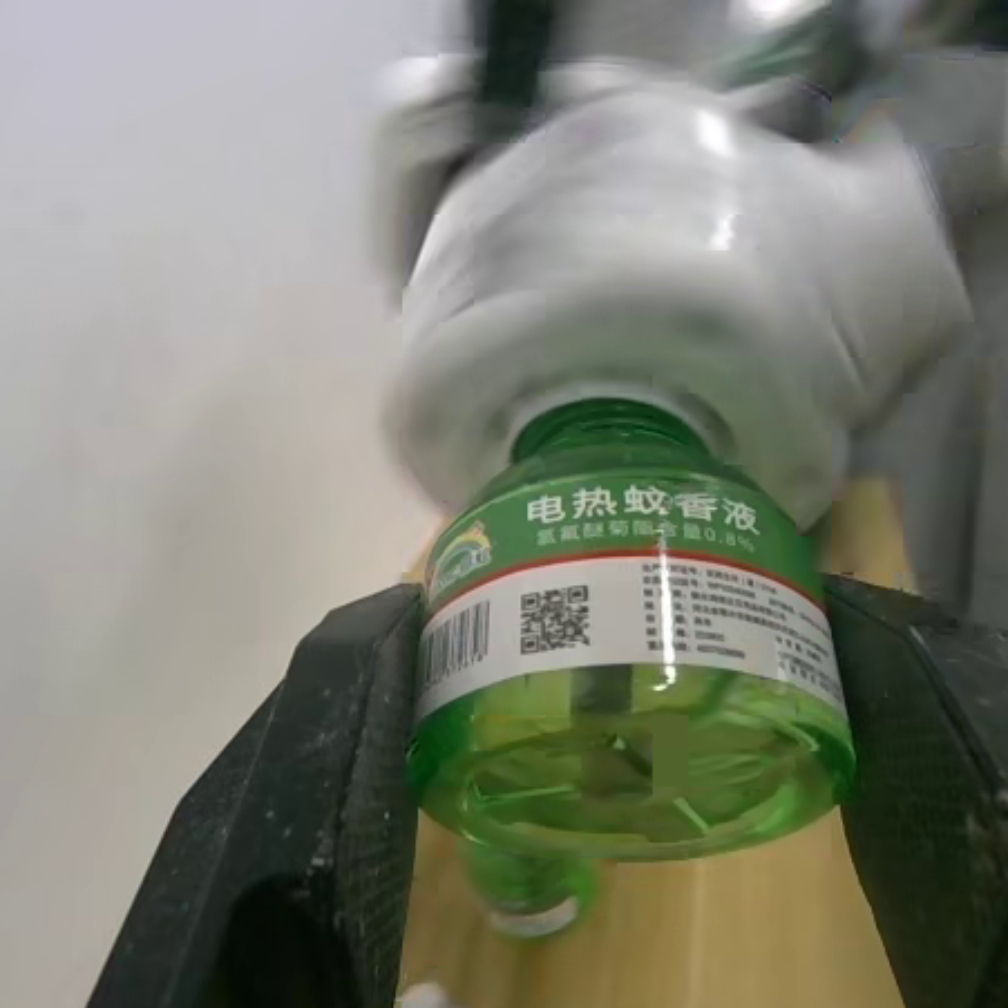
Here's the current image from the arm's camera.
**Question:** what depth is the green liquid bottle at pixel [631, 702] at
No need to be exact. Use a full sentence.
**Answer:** Seen from the camera, the green liquid bottle at pixel [631, 702] lies at a depth of 7cm.

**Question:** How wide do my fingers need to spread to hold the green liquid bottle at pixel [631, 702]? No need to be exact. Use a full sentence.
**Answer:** From the image, the width of the green liquid bottle at pixel [631, 702] is estimated at 4cm.

